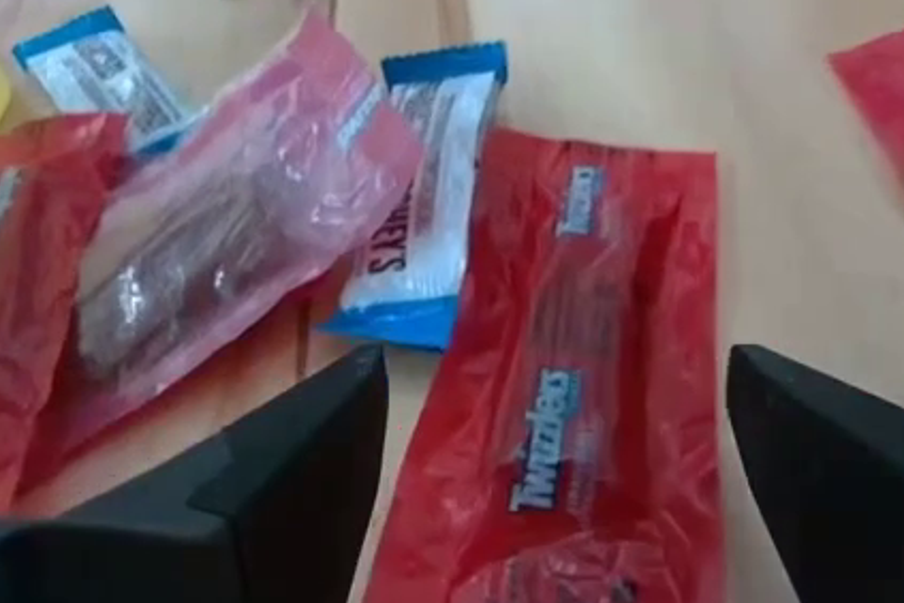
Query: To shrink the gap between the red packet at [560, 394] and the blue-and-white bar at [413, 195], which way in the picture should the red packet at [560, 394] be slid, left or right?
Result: left
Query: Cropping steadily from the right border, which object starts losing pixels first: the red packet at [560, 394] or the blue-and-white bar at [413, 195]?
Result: the red packet
